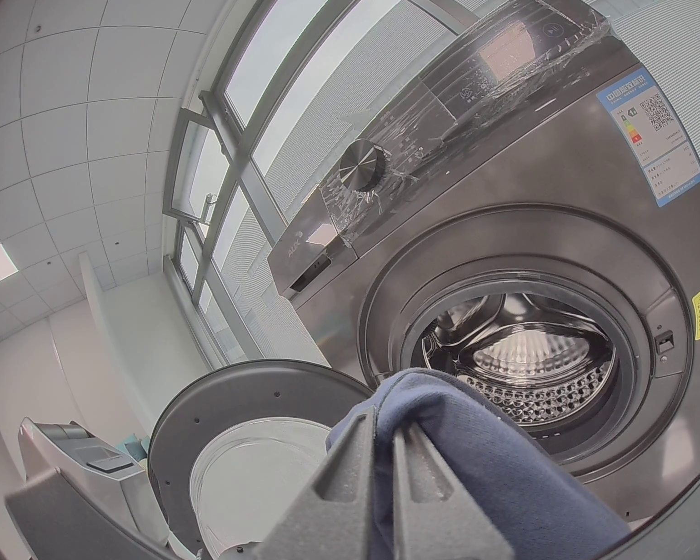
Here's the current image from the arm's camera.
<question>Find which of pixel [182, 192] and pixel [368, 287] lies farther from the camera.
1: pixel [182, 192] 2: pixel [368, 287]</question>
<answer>1</answer>
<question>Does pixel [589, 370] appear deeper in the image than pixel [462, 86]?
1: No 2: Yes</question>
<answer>2</answer>
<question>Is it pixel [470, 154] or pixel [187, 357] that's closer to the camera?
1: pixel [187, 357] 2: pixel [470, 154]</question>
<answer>2</answer>
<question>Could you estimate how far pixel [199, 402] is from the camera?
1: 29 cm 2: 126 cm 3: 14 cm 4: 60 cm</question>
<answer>1</answer>
